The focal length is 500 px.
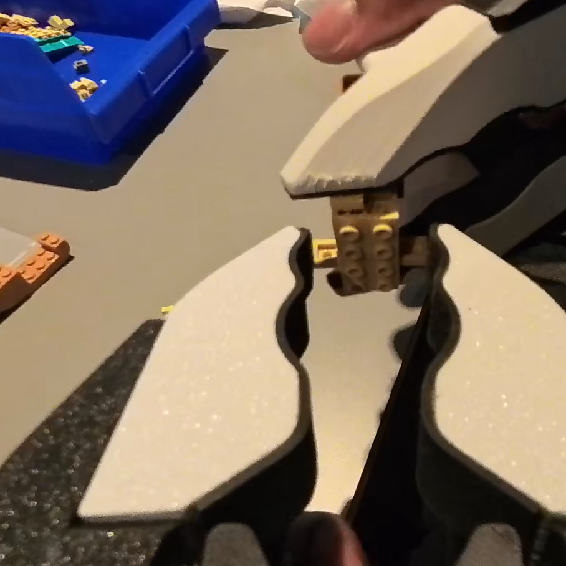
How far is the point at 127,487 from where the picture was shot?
0.228 feet

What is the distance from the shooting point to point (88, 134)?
377mm

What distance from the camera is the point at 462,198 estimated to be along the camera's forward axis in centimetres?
14.8

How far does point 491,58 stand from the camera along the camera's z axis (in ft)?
0.33

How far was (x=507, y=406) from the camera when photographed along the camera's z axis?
71 mm

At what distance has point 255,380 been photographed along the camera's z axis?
82 mm

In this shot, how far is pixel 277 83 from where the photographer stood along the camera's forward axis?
46.2 centimetres

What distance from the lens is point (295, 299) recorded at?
10.0 cm

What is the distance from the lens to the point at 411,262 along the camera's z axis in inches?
5.24
